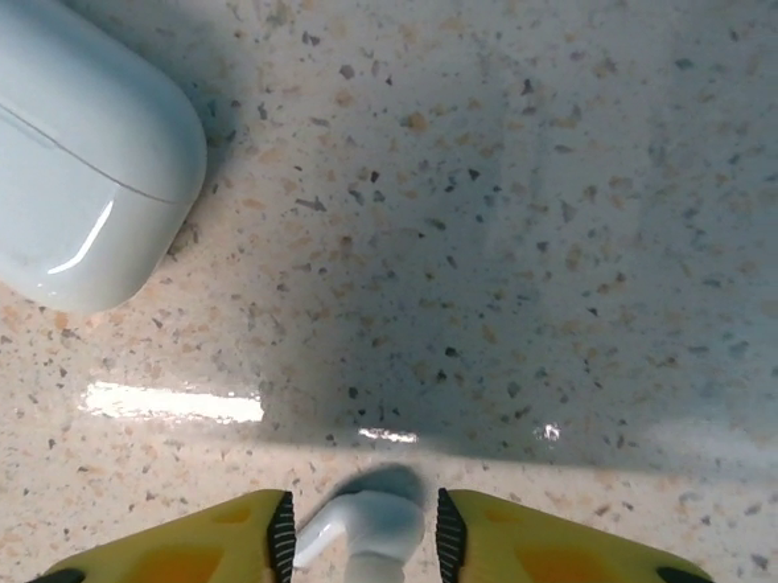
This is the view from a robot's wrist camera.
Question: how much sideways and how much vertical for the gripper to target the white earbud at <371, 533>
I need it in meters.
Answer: 0.00 to the right; 0.01 down

